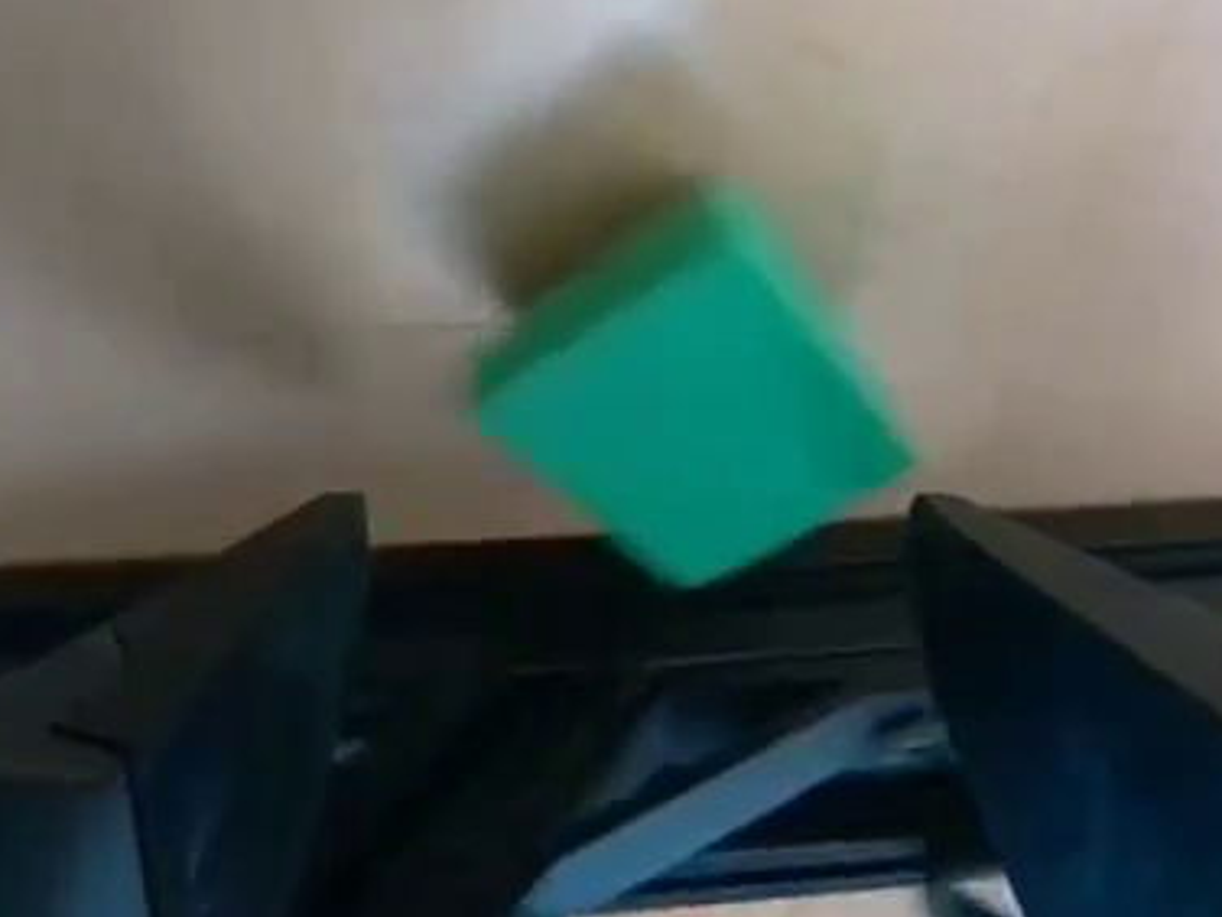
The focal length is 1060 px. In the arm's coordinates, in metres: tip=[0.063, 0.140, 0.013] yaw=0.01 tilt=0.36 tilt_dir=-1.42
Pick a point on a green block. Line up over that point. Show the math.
Green block: at (693, 395)
Going straight down, the gripper lands at: (636, 521)
Offset right in the image ≈ 0.004 m
Offset up in the image ≈ 0.016 m
Image right, in the arm's axes = (cos(yaw), sin(yaw)) = (cos(0.01), sin(0.01)) = (1.000, 0.010)
Image up, in the arm's axes = (-sin(yaw), cos(yaw)) = (-0.010, 1.000)
Move = offset right · image right + offset up · image up = 0.004 · (1.000, 0.010) + 0.016 · (-0.010, 1.000) = (0.004, 0.016) m
Goal = tip + move = (0.063, 0.140) + (0.004, 0.016) = (0.067, 0.156) m
Distance to move = √(0.004² + 0.016²) = 0.016 m
Lined up before the move (within 0.02 m)? 0.016 < 0.02, so yes
